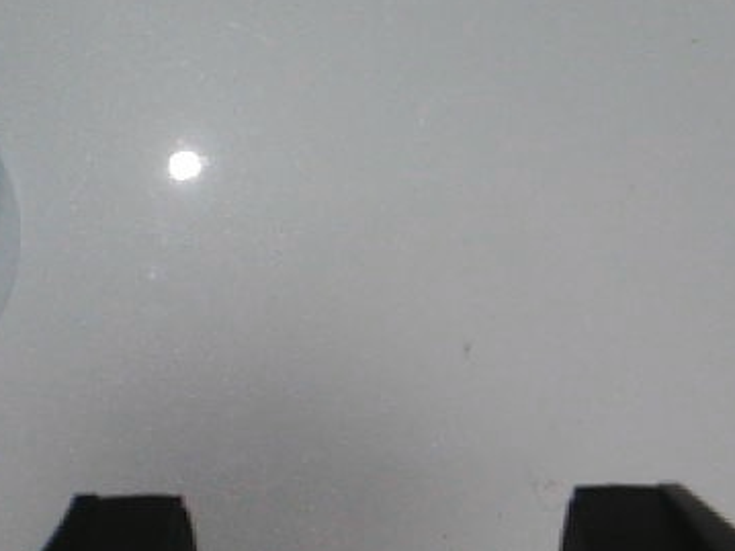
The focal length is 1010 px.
**Question:** What's the z-distance of point <130, 527> from the camera? Tell me briefly.
**Answer:** That's 102 millimeters.

**Question:** Point <37, 168> is how far from the camera? Tell me briefly.
**Answer:** I'd say 449 millimeters.

**Question:** How far back from the lens is point <435, 136>? Tell me briefly.
**Answer:** It's roughly 452 millimeters from the lens.

**Question:** For this image, determine the depth of point <590, 85>. Tell me briefly.
**Answer:** 462 millimeters or so.

**Question:** Tell me how far into the scene point <582, 293> sits, measured from the camera. Tell me briefly.
**Answer:** Maybe 420 millimeters.

